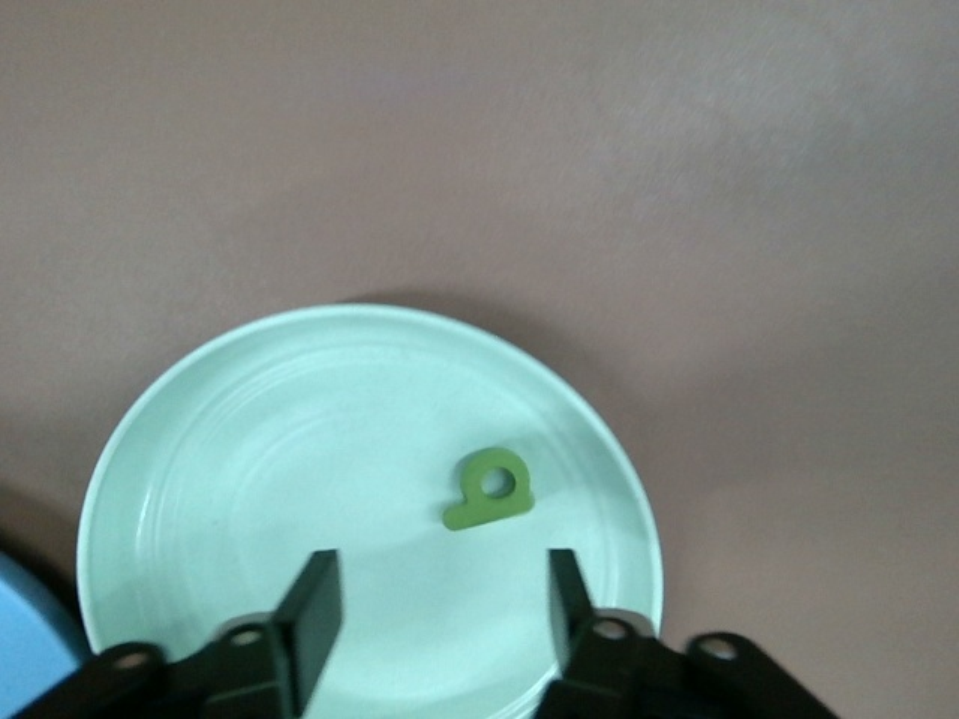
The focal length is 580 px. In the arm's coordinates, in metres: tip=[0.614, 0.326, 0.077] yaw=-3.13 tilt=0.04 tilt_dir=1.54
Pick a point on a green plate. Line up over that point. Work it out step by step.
Green plate: at (227, 451)
Spot straight below the gripper: (453, 493)
Error right in the image ≈ -0.084 m
Error up in the image ≈ 0.018 m
Image right, in the arm's axes = (cos(yaw), sin(yaw)) = (cos(-3.13), sin(-3.13)) = (-1.000, -0.012)
Image up, in the arm's axes = (-sin(yaw), cos(yaw)) = (0.012, -1.000)
Move = error right · image right + error up · image up = -0.084 · (-1.000, -0.012) + 0.018 · (0.012, -1.000) = (0.084, -0.017) m
Goal = tip + move = (0.614, 0.326) + (0.084, -0.017) = (0.698, 0.309) m
Distance to move = √(0.084² + (-0.017)²) = 0.086 m
Lined up already (within 0.02 m)? 0.086 ≥ 0.02, so no
